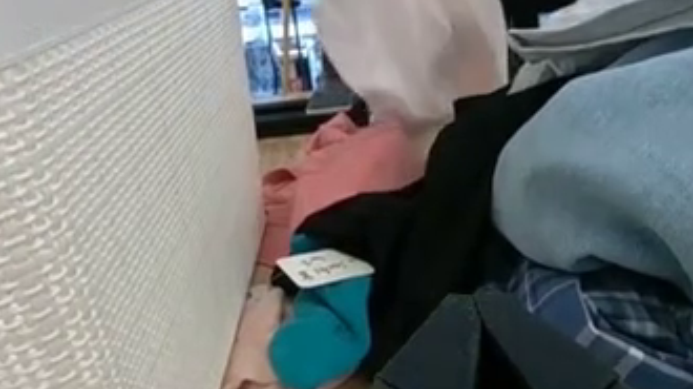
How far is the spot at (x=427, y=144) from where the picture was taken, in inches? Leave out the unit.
19

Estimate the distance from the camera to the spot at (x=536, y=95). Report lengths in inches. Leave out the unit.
15

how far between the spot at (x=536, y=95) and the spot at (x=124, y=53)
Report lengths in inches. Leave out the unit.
9

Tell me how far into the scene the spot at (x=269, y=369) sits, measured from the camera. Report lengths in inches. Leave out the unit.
15

